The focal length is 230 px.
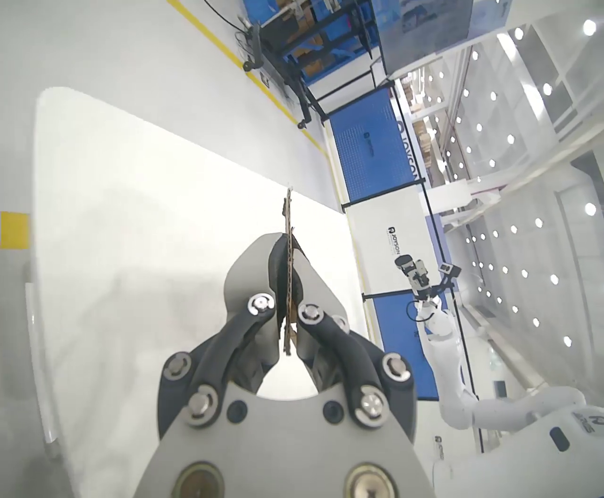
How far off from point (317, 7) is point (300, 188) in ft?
5.506

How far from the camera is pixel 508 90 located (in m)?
3.195

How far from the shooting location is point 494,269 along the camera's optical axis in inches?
209.98

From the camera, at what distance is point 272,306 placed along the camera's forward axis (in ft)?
0.291

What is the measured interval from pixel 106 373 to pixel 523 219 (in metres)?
6.161

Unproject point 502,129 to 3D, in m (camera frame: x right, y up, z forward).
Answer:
(3.854, 2.230, 3.769)

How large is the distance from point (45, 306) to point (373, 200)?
3625 millimetres

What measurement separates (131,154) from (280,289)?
0.231 meters

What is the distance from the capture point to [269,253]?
0.116 m

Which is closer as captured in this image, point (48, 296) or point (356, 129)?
point (48, 296)

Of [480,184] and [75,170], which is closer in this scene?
[75,170]

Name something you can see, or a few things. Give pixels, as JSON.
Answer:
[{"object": "carton", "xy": [289, 222]}]

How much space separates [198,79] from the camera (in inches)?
49.64

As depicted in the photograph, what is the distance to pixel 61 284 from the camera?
0.161 meters

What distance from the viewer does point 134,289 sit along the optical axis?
0.677 feet

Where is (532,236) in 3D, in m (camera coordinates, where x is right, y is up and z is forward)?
(4.571, 0.328, 3.916)

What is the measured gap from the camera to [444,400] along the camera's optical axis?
716mm

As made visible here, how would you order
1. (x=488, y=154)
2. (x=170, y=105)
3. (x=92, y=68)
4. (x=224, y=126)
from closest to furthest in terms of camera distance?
(x=92, y=68) < (x=170, y=105) < (x=224, y=126) < (x=488, y=154)
